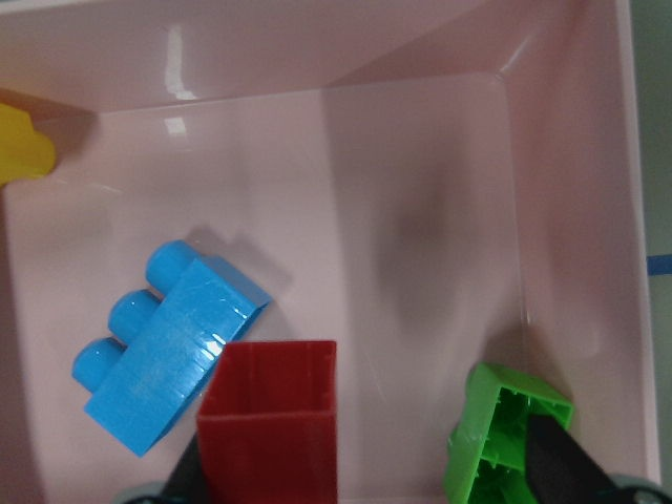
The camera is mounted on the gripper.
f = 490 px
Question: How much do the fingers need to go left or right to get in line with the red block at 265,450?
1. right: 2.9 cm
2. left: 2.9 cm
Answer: 2

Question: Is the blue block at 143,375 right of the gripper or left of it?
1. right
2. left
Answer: 2

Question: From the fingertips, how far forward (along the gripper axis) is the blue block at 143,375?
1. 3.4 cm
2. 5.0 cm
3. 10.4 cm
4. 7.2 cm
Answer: 4

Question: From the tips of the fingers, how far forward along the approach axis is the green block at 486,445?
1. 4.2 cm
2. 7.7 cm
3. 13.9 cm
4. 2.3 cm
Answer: 1

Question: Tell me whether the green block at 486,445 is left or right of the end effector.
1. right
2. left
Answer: 1

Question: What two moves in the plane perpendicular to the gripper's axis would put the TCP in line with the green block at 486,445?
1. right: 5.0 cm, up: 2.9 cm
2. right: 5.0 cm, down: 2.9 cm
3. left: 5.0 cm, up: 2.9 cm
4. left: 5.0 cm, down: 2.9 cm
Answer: 2

